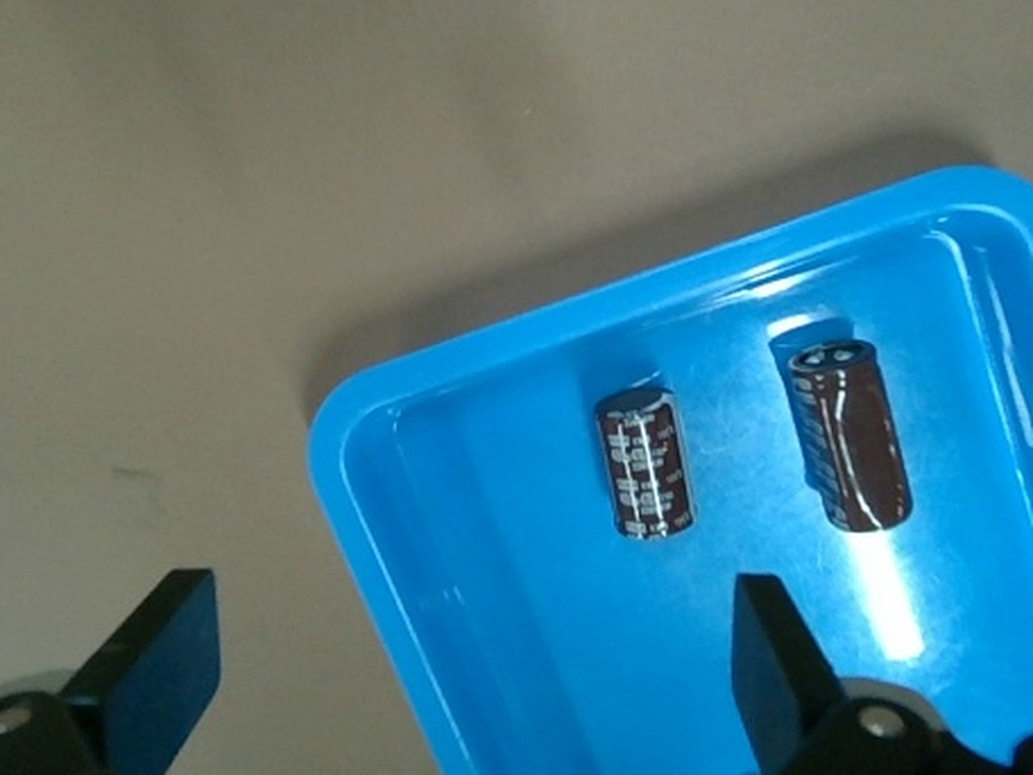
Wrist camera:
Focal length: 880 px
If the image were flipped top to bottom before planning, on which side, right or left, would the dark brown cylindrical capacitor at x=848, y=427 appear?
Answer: Right
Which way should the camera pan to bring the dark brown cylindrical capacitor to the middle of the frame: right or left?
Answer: Right
